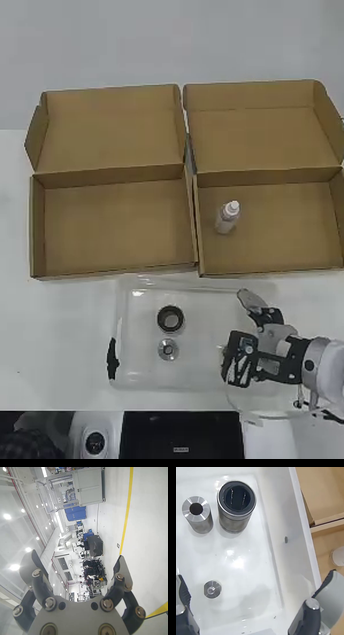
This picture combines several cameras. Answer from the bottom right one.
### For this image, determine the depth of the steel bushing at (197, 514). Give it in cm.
18.9

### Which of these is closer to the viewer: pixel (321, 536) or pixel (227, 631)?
pixel (227, 631)

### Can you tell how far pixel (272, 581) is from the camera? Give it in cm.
24.0

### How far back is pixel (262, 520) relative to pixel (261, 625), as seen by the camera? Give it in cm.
3.7

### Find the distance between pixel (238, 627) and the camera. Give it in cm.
21.0

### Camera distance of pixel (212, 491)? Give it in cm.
24.1

